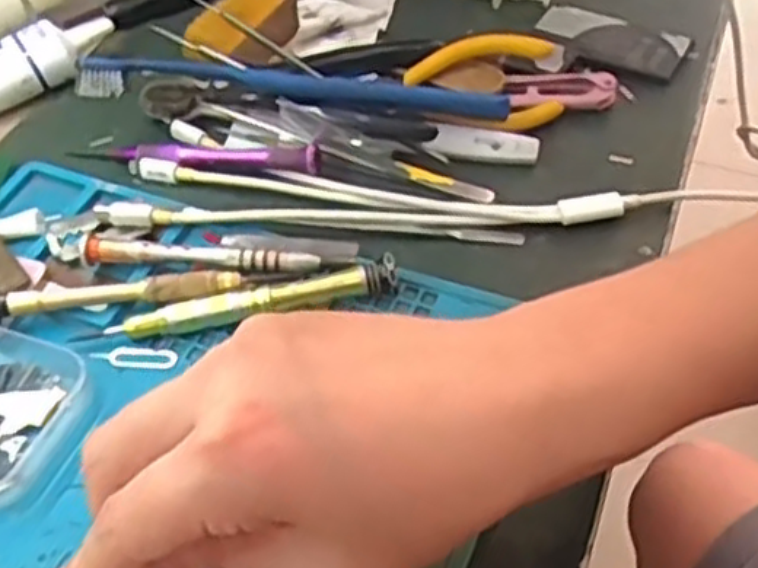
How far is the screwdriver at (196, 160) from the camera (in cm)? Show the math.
Edges: (74, 155), (321, 155)
Actual size parallel to the image plane ~ 11.0 cm
Size in the image = 321 - 74 = 247 px
Focal length ~ 930 px
Distance from the camera = focal length * actual size / size in the image = 930 * 11.0 / 247 = 41.4 cm
